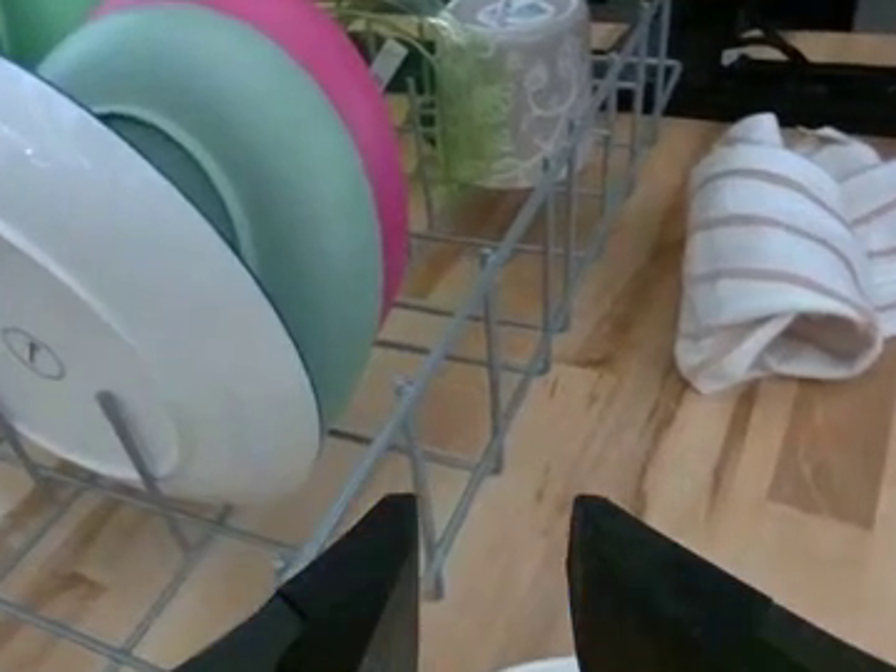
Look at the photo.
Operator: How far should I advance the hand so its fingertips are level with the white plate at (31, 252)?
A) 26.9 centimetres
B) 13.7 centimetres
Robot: B
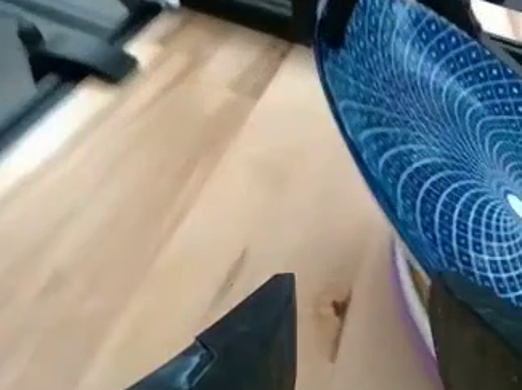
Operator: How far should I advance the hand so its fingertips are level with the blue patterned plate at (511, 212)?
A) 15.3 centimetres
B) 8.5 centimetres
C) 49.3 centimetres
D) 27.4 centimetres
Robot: B
